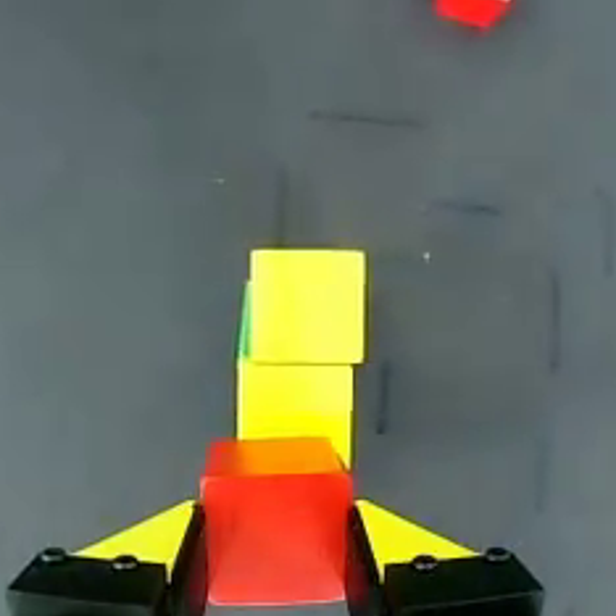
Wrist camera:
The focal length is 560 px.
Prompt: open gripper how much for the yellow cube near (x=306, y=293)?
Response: 3.0 cm

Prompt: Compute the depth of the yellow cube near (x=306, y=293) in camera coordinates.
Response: 14.5 cm

